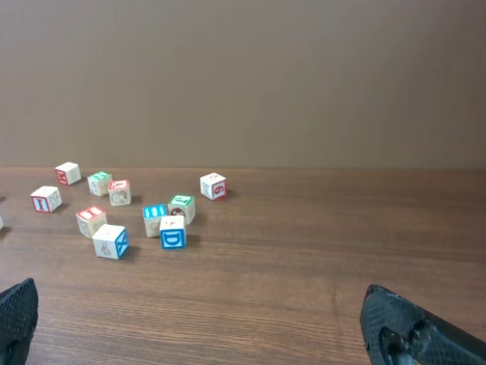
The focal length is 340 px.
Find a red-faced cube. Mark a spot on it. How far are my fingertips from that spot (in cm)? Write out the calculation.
Where the fingertips would meet: at (199, 300), depth ≈ 9.5 cm
Red-faced cube: at (213, 181), depth ≈ 51.2 cm
Ahead = object depth − fingertip depth = 51.2 − 9.5 = 41.7 cm
Right of the fingertips ≈ 2.1 cm
Down from the fingertips ≈ -2.7 cm
Distance = √(ahead² + right² + down²) = √(41.7² + 2.1² + (-2.7)²) = 41.8 cm
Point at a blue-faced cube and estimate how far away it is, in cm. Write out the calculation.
Position in the image: (110, 239)
Edge pixels: (93, 241), (127, 241)
Apparent size = 127 − 93 = 34 px
Real size ≈ 4.0 cm
Distance from the camera = focal length × real size / apparent size = 340 × 4.0 / 34 = 40.0 cm
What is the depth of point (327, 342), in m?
0.284
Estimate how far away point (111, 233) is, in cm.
40.2
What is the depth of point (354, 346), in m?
0.279
